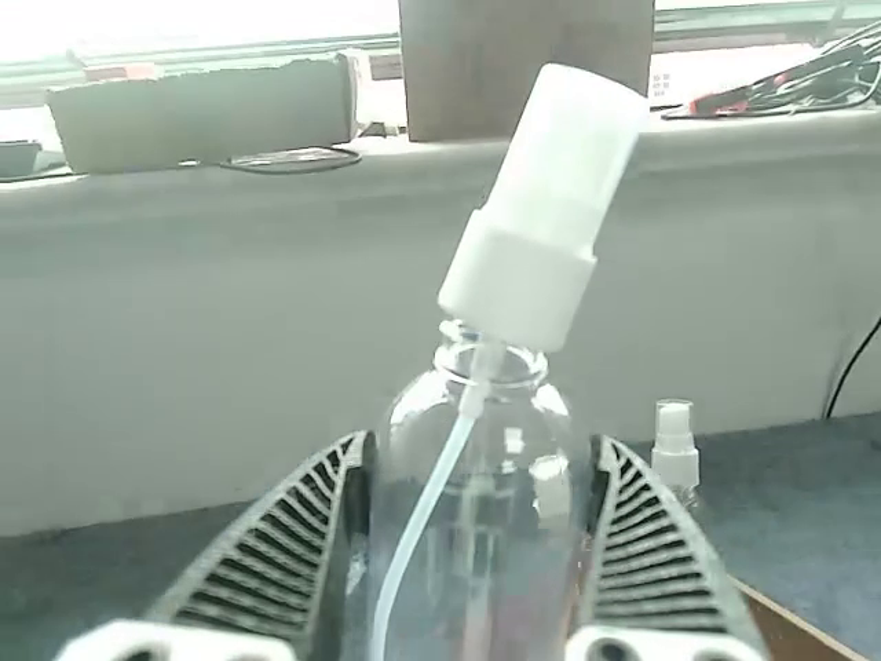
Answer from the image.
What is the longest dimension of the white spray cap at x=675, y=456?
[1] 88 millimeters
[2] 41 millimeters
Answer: [2]
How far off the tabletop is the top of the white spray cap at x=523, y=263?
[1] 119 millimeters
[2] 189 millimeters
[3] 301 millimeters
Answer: [3]
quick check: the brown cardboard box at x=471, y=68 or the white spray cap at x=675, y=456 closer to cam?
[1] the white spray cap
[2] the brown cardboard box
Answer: [1]
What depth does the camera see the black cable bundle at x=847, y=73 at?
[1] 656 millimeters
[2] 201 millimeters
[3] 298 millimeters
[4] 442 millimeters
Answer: [4]
